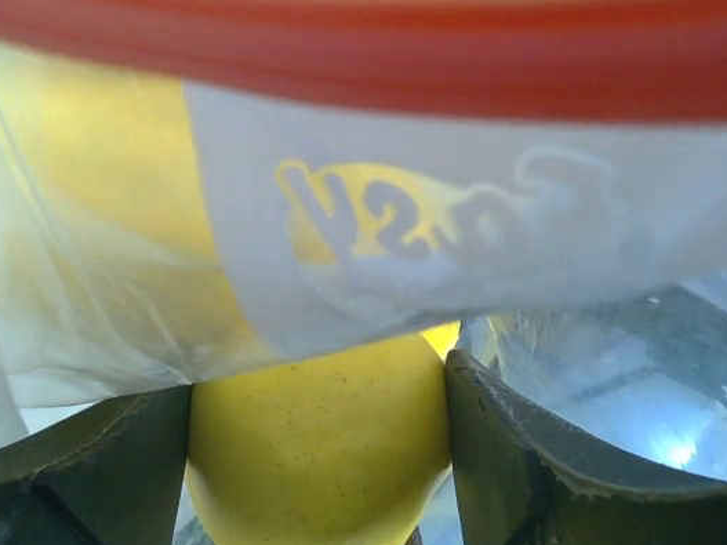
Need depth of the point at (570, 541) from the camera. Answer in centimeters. 6.2cm
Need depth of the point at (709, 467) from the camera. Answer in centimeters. 27.6cm
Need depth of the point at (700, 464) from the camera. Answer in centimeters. 27.8cm
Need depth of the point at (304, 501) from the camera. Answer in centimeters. 11.7cm
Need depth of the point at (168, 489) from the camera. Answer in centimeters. 11.2cm
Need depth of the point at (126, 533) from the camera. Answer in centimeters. 9.1cm
